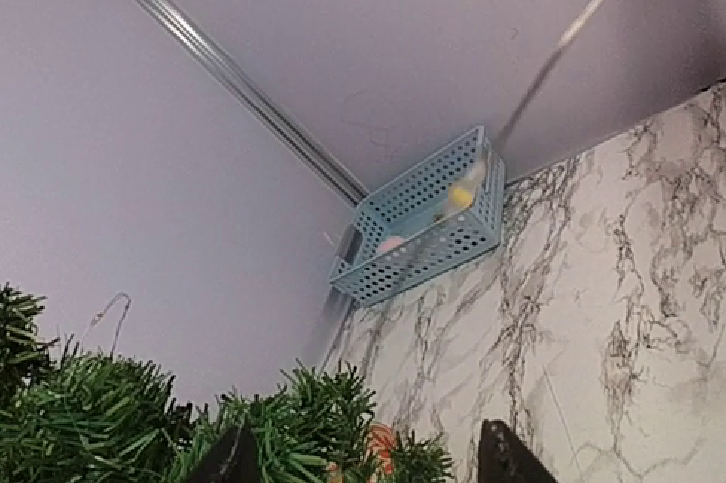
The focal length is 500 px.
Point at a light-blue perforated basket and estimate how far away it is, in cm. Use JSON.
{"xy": [403, 210], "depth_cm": 91.3}
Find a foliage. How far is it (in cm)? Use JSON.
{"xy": [49, 437], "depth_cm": 16.5}
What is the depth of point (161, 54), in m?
0.830
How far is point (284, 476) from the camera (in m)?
0.176
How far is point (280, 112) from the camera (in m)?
0.930
